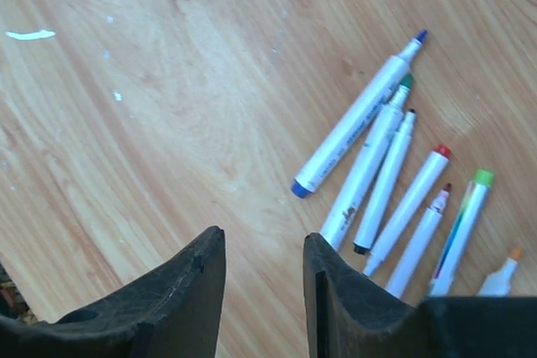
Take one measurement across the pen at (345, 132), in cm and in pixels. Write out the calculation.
Actual span ~ 11.2 cm
Edges: (297, 195), (426, 30)
Span in the image = sqrt((426 - 297)**2 + (195 - 30)**2) = 209 px
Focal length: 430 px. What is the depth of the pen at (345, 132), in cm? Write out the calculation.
Depth = focal length * actual span / span in the image = 430 * 11.2 / 209 = 23.0 cm
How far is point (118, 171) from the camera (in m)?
0.267
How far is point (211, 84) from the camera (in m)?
0.252
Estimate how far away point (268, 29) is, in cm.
24.4
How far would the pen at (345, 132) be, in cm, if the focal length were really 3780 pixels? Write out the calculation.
Depth = focal length * actual span / span in the image = 3780 * 11.2 / 209 = 202.6 cm
